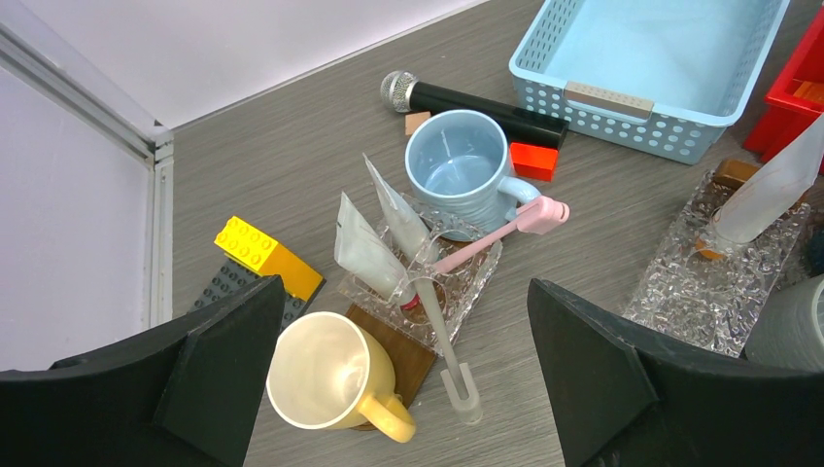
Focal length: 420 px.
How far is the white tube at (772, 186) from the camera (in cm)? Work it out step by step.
Actual size ~ 3.0 cm
Opposite edges: (758, 170), (790, 206)
Apparent size = sqrt((790 - 758)**2 + (206 - 170)**2) = 48 px
Depth = focal length * actual size / apparent size = 420 * 3.0 / 48 = 26.2 cm
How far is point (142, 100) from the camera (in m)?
0.618
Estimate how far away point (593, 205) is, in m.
0.431
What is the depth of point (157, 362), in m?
0.076
